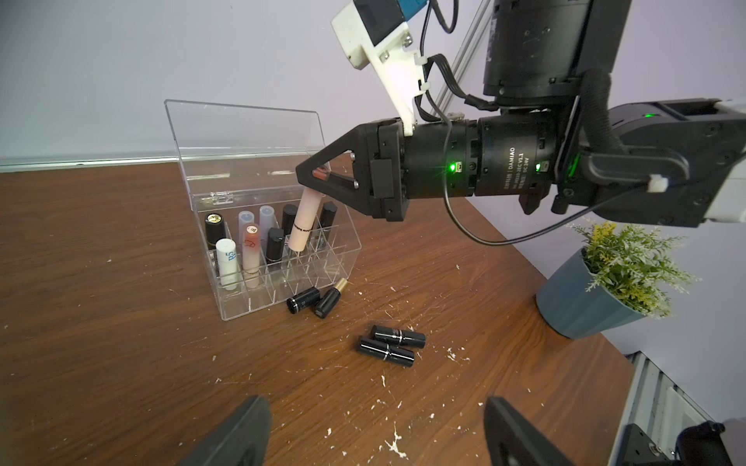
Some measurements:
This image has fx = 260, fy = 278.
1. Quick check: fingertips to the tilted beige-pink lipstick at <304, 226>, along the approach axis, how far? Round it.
20 cm
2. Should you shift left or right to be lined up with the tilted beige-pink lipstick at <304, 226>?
left
